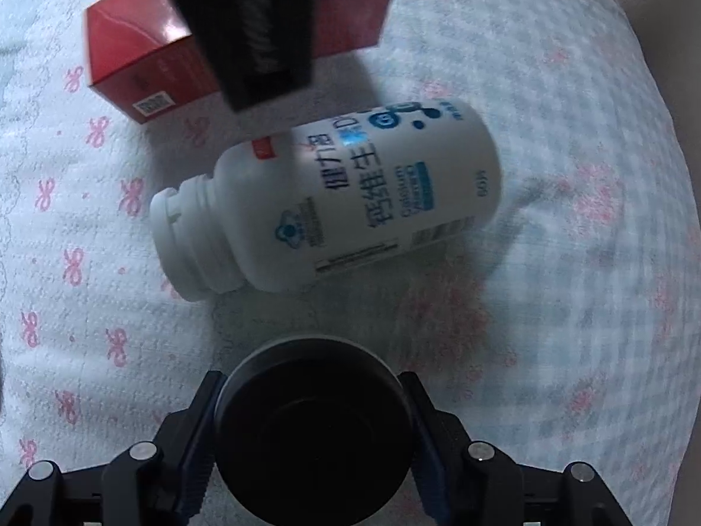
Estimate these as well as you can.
teleop here, will the white bottle at (x=300, y=205) fit between the pads at 2 cm open? No
Please tell me the depth of the black lid at (x=313, y=416) as seen from the camera. Use centimeters. Digits only. 7.5
Now find how far the black lid at (x=313, y=416) is from the white bottle at (x=300, y=205). Use centimeters. Digits only. 5.0
